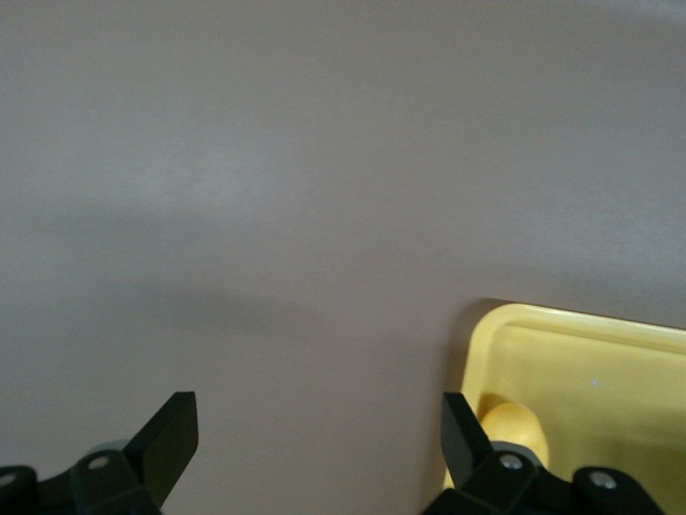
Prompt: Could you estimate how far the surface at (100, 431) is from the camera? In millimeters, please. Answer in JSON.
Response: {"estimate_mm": 412}

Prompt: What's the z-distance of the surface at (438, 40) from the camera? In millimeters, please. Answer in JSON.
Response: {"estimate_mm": 346}

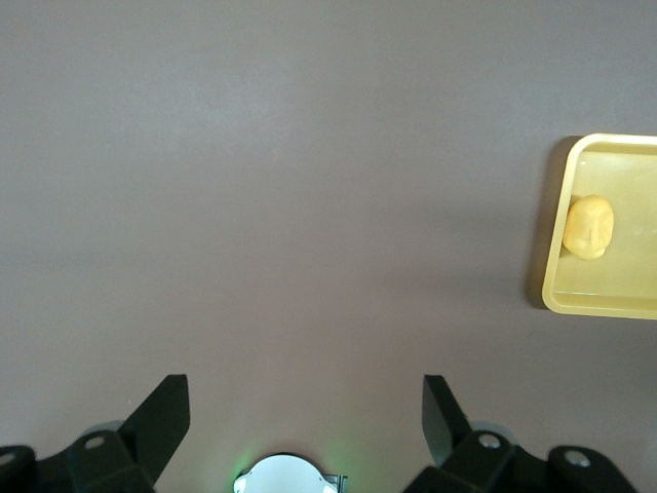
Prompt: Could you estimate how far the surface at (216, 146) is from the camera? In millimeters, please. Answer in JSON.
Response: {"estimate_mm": 592}

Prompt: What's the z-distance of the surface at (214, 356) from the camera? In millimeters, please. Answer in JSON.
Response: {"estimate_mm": 667}

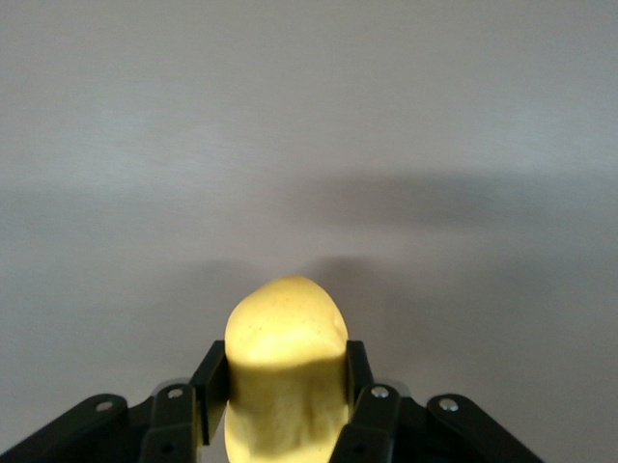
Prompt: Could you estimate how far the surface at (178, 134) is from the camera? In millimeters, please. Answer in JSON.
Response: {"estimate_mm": 208}

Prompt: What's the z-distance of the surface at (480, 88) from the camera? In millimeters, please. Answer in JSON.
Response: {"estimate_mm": 200}

